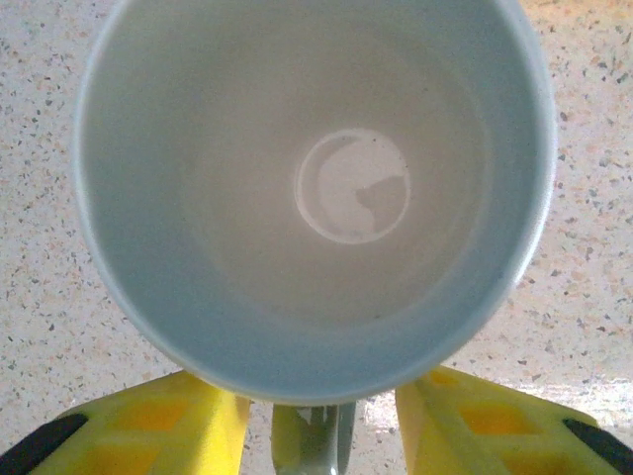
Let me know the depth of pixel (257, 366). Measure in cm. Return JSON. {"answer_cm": 6.9}
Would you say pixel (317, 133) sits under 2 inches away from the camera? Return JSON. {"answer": false}
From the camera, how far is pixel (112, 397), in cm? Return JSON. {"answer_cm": 7.0}
